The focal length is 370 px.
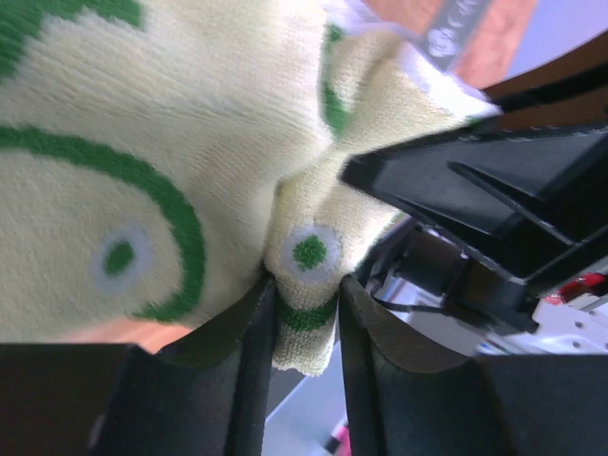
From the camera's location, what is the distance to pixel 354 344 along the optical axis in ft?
0.280

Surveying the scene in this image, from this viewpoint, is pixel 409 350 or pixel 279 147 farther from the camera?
pixel 279 147

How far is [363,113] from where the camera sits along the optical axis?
0.112m

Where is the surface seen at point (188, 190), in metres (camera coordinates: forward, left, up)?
(0.108, 0.036, 0.012)

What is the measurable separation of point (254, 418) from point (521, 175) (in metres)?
0.110

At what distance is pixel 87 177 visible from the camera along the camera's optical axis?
0.094m

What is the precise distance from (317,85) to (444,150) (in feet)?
0.151

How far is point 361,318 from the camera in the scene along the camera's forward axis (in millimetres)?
94

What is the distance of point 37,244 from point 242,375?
65 mm

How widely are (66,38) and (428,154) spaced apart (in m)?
0.101

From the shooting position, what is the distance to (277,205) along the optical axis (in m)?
0.125

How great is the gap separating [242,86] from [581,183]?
11.3 cm

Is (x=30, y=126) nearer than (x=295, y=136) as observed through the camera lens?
Yes

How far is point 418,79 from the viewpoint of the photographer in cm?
10.6

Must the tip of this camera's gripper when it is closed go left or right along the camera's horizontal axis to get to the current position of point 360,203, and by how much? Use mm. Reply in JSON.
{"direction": "right", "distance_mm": 19}

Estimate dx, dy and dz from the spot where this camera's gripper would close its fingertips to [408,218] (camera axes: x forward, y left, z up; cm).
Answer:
(25.5, -10.7, 3.4)

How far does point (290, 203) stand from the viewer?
0.125 meters

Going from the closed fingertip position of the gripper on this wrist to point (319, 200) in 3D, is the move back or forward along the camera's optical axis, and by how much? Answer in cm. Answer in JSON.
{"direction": "back", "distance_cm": 2.0}

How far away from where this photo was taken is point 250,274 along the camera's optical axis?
13.3cm

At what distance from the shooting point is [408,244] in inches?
16.14

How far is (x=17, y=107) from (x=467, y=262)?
389 mm

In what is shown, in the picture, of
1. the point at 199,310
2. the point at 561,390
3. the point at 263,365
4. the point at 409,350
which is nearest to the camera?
the point at 561,390

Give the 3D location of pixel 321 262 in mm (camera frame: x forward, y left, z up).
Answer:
(131, -4, -11)

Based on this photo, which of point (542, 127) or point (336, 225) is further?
point (336, 225)

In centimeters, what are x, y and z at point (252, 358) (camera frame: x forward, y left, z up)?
(7.6, 1.2, -2.6)

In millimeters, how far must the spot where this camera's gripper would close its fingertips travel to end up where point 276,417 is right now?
259

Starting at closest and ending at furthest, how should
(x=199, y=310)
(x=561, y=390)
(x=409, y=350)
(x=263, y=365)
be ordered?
(x=561, y=390)
(x=409, y=350)
(x=263, y=365)
(x=199, y=310)
